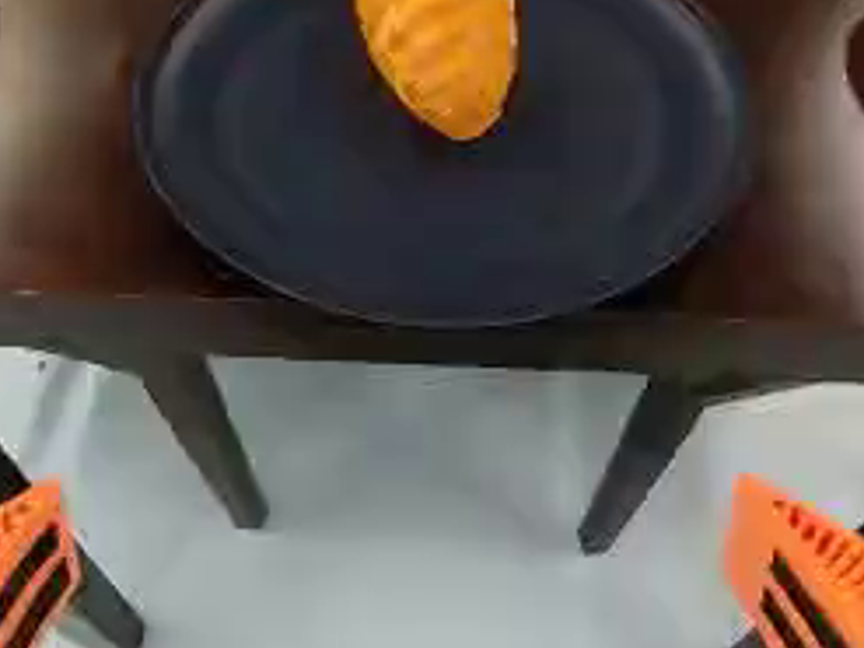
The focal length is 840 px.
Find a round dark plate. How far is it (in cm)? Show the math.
Position in the image: (278, 145)
Edges: (139, 145), (743, 109)
Size in the image = sqrt((743 - 139)**2 + (145 - 109)**2) = 605 px
Real size ~ 24.8 cm
Distance from the camera = focal length * real size / size in the image = 840 * 24.8 / 605 = 34.4 cm
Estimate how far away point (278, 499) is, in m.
1.02
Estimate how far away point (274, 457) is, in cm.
104.8
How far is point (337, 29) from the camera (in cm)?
39.1
